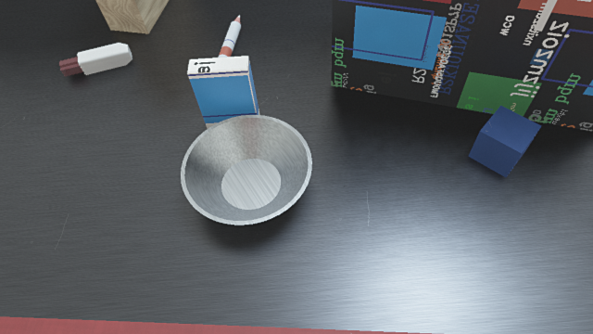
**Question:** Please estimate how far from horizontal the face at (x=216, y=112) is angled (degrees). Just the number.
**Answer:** 90

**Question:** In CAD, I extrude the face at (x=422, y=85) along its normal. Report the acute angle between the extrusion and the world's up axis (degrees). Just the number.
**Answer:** 90

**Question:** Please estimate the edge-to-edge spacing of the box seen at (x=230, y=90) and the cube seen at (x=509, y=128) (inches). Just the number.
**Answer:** 5.6

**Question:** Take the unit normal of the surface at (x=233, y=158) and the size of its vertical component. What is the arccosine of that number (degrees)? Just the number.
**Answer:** 46

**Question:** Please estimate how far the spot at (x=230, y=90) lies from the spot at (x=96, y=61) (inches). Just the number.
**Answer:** 5.5

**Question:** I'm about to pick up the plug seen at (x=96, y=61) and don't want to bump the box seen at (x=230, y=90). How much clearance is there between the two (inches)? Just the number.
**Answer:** 3.8

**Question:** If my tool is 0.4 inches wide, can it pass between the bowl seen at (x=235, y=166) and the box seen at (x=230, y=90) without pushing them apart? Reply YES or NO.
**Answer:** NO.

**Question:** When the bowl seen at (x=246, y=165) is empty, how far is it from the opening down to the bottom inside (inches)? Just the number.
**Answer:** 0.8

